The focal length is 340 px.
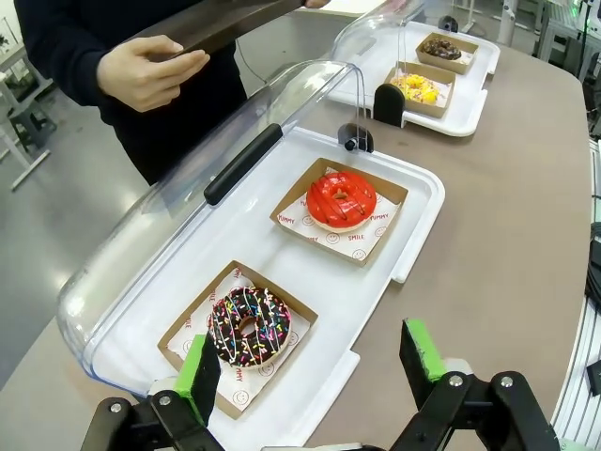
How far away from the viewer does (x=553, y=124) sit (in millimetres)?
540

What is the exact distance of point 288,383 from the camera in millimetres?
346

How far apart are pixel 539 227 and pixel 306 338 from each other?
37.5 cm

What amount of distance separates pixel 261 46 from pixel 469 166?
2.679 metres

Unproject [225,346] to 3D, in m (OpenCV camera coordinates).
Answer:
(-0.078, 0.125, 0.343)

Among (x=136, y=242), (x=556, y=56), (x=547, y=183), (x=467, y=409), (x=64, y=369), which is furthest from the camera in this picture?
(x=556, y=56)

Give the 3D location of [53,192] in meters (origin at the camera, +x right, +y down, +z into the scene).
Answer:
(-1.853, -0.281, 2.089)

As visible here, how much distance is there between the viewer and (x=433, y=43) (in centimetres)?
68.1

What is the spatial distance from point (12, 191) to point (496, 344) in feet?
11.131

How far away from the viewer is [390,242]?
429 millimetres

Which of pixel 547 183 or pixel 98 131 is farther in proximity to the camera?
pixel 98 131

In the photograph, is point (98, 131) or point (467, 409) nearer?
point (467, 409)

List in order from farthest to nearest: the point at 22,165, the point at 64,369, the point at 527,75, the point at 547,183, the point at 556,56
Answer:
the point at 22,165
the point at 556,56
the point at 527,75
the point at 547,183
the point at 64,369

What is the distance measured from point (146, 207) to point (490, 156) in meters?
0.524

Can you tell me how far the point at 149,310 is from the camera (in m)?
0.419

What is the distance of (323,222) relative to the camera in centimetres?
43.4

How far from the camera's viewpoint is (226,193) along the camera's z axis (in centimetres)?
26.2

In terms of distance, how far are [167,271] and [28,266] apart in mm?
2029

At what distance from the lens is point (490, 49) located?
0.691m

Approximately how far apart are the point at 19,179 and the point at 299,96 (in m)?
3.181

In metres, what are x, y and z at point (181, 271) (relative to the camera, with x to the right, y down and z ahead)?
(-0.162, 0.058, 0.449)

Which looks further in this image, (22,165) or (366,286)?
(22,165)

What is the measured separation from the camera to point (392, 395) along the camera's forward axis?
1.086ft
